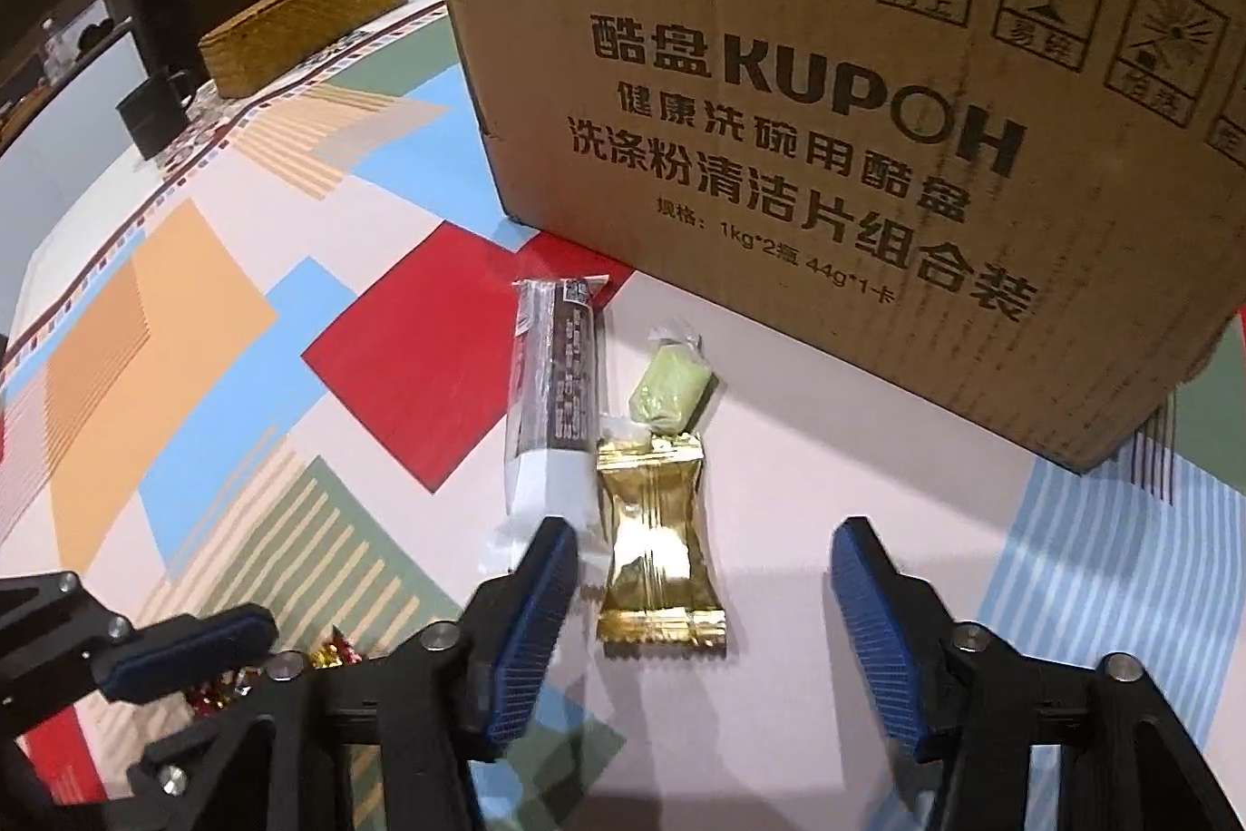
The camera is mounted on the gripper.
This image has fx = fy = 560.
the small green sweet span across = 17 millimeters
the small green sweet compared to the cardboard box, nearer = The cardboard box
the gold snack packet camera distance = 122 millimeters
